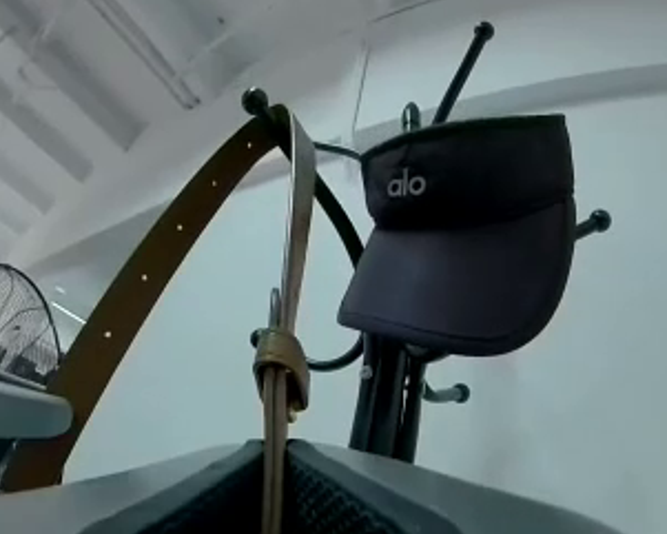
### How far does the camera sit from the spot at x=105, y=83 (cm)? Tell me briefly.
The camera sees the spot at x=105, y=83 at a depth of 232.4cm.

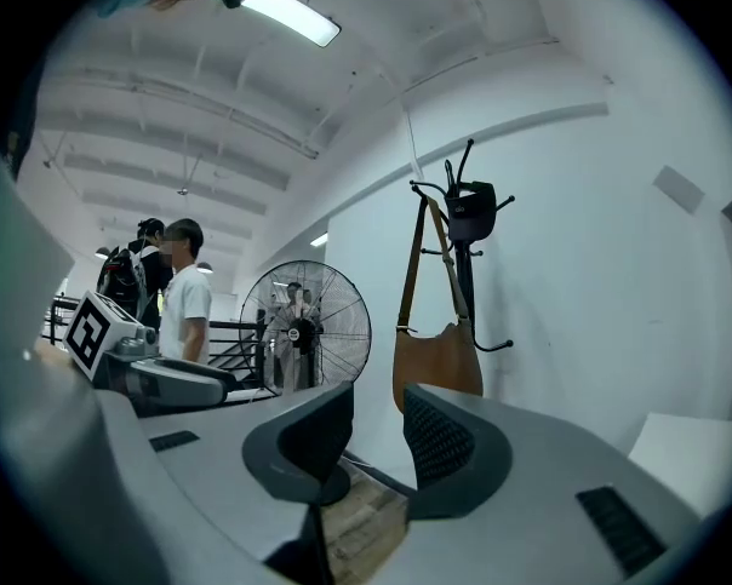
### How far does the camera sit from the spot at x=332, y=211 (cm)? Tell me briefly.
The camera sees the spot at x=332, y=211 at a depth of 167.9cm.

